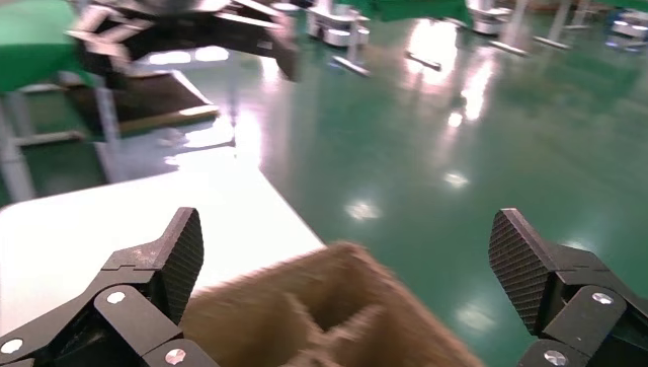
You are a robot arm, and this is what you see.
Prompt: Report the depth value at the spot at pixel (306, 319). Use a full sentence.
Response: The picture puts the spot at pixel (306, 319) at a depth of 46 cm.

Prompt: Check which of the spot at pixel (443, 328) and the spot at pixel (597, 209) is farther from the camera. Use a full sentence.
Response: Of the spot at pixel (443, 328) and the spot at pixel (597, 209), the more remote from the camera is the spot at pixel (597, 209).

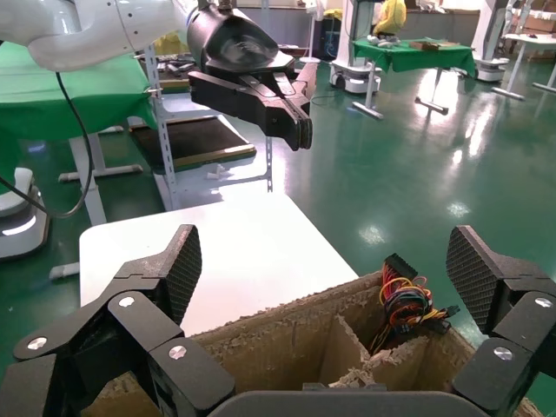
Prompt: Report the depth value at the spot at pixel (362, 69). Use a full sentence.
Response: The picture puts the spot at pixel (362, 69) at a depth of 426 cm.

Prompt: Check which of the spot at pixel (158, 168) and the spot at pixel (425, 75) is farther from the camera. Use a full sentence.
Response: Of the spot at pixel (158, 168) and the spot at pixel (425, 75), the more remote from the camera is the spot at pixel (425, 75).

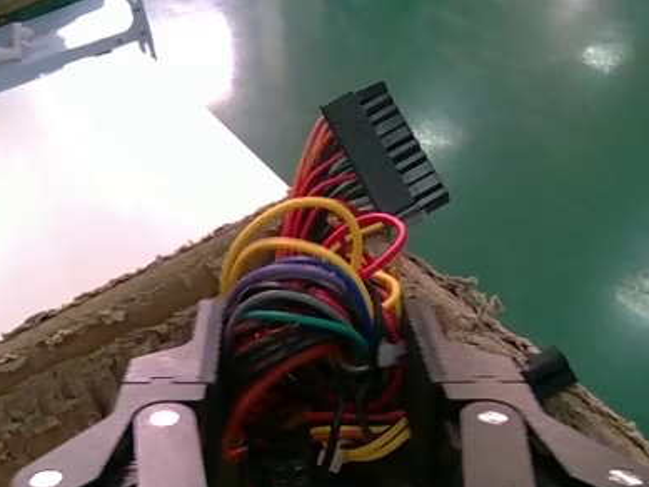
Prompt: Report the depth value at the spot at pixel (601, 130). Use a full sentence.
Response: The picture puts the spot at pixel (601, 130) at a depth of 184 cm.

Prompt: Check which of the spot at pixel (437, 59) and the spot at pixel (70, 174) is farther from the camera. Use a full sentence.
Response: Of the spot at pixel (437, 59) and the spot at pixel (70, 174), the more remote from the camera is the spot at pixel (437, 59).

